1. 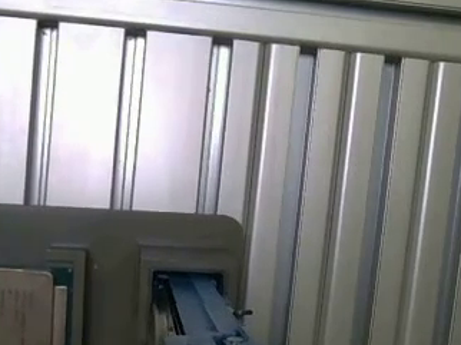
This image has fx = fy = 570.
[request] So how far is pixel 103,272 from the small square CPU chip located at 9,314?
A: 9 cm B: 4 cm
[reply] B
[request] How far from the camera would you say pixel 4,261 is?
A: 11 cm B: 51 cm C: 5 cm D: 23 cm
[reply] D
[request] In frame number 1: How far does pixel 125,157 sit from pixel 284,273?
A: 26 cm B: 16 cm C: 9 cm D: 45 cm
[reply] C
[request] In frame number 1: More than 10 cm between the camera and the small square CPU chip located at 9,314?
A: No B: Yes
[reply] B
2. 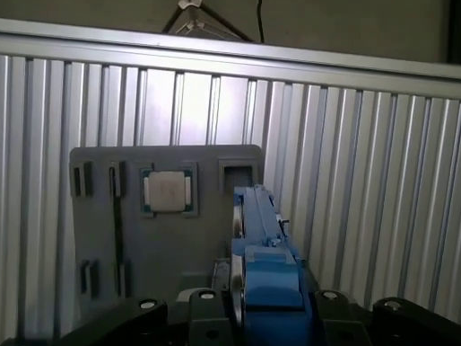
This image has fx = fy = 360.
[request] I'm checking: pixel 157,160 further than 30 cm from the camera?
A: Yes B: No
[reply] A
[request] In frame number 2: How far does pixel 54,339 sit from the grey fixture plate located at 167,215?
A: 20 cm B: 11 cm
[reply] A
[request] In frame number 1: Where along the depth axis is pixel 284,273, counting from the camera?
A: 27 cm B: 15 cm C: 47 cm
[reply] A
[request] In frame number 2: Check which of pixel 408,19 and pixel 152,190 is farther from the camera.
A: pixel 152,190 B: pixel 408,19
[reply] B
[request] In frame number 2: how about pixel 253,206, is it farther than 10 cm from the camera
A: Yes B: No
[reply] A
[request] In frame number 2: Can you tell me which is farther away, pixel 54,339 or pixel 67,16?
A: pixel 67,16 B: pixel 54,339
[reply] A
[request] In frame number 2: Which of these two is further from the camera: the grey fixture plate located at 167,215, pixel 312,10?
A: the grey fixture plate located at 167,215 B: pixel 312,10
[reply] B
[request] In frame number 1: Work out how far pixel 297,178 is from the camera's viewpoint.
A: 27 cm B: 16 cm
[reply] A
